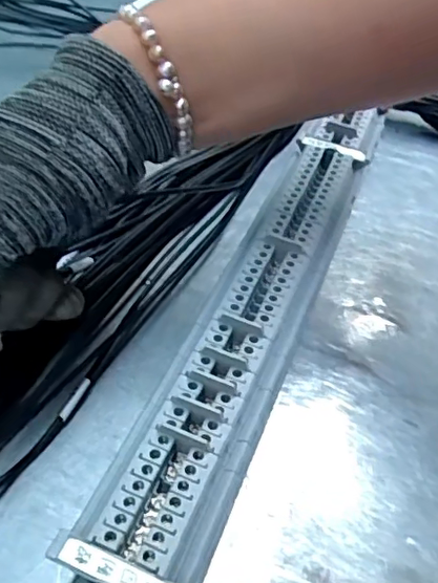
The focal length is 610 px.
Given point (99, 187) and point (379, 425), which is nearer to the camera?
point (99, 187)

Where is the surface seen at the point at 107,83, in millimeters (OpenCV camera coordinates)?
(-38, -72, 209)

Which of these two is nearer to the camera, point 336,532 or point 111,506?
point 111,506

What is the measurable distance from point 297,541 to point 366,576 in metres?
0.029

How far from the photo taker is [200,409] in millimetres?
219

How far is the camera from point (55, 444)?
261 mm

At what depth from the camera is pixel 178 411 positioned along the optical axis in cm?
22.1

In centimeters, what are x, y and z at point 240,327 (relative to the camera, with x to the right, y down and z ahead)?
(0.9, 1.5, 25.0)

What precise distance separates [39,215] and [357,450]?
0.571 ft

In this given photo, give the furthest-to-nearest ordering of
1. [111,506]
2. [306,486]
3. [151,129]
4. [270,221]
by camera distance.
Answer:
[270,221] > [306,486] > [151,129] > [111,506]

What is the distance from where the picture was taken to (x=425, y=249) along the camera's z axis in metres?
0.381

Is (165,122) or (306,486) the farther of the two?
(306,486)

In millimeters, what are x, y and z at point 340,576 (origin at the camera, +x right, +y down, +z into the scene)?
(47, 110, 235)

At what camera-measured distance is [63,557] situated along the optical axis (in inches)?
7.22

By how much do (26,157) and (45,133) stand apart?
0.037 ft

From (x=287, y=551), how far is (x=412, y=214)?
0.812 ft

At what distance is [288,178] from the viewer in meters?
0.329

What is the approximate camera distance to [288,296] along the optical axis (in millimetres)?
267

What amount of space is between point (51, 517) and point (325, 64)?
0.209 m

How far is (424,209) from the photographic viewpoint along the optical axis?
412 millimetres

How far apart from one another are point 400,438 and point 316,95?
15.8cm

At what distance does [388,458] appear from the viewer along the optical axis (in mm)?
272

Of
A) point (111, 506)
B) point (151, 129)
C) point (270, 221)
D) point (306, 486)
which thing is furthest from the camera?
point (270, 221)
